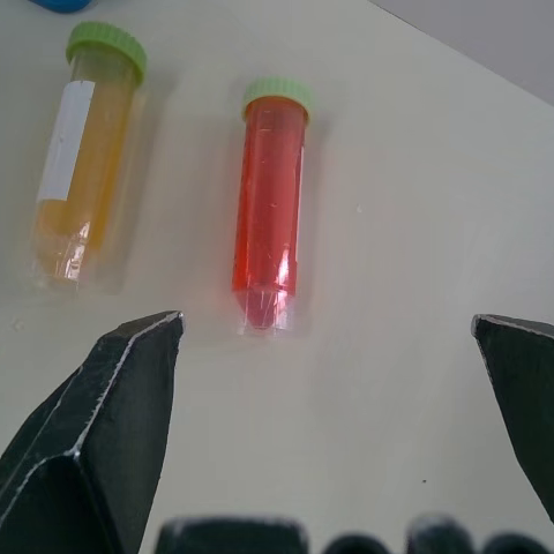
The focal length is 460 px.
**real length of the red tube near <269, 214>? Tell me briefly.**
It's about 12.6 cm long.

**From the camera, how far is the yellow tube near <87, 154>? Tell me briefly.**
Approximately 19.9 cm.

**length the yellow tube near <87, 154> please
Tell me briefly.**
around 12.0 cm

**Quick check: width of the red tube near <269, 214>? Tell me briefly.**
About 2.9 cm across.

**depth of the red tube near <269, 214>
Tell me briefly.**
The red tube near <269, 214> sits about 20.9 cm away.

